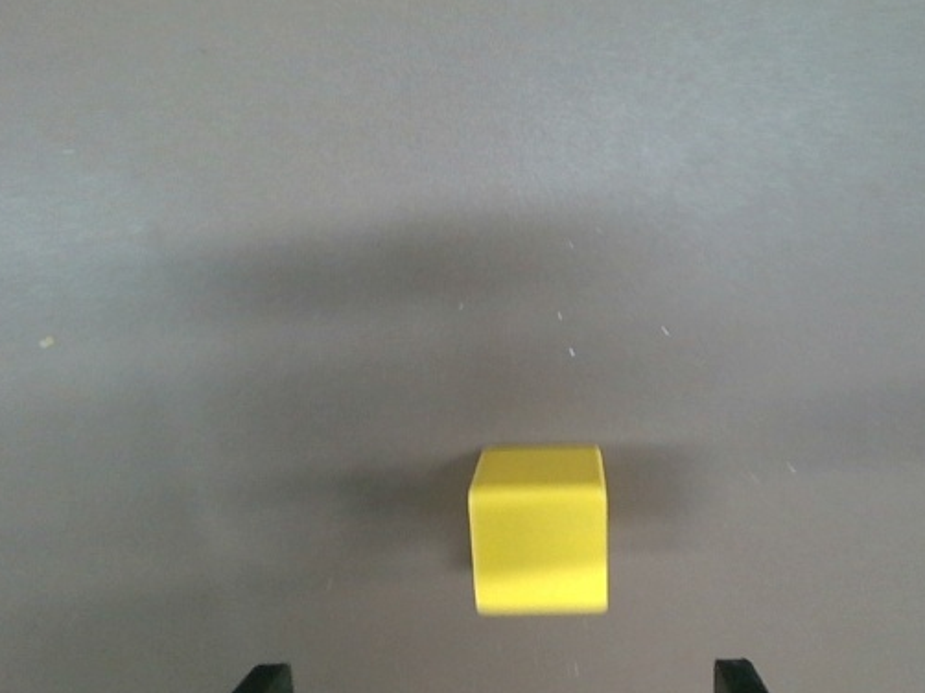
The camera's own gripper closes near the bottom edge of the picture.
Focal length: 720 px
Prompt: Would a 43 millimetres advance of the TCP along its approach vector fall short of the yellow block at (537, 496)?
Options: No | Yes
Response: Yes

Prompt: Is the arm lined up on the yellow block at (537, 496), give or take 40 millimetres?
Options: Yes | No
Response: Yes

